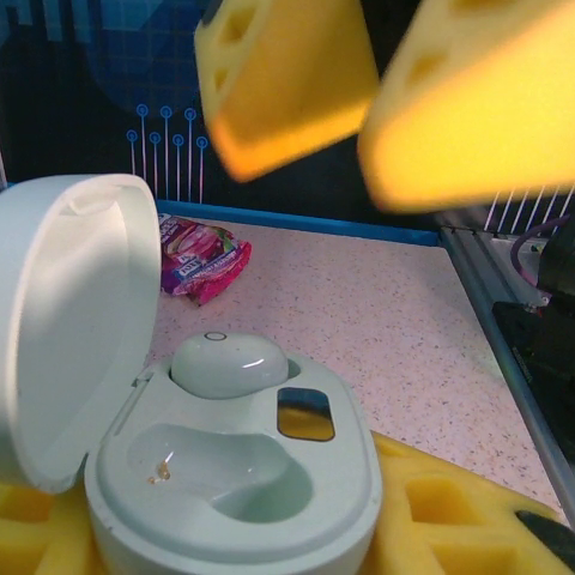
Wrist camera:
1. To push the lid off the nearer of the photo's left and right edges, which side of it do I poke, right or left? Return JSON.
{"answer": "right"}
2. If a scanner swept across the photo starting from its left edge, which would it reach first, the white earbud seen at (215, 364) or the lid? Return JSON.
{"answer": "the lid"}
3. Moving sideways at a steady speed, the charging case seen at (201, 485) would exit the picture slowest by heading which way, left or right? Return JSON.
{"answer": "right"}
